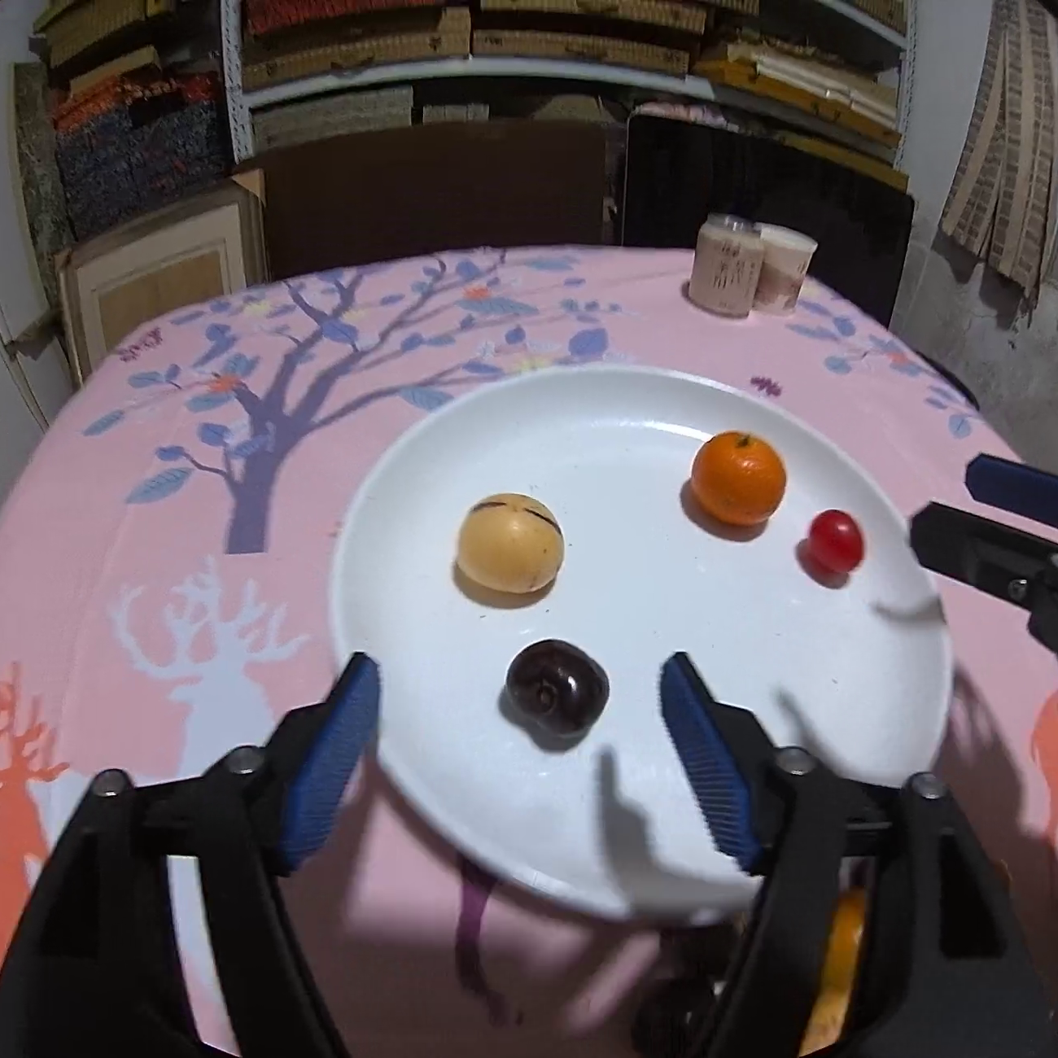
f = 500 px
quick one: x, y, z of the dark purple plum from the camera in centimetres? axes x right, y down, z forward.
(1.2, 4.7, 14.4)
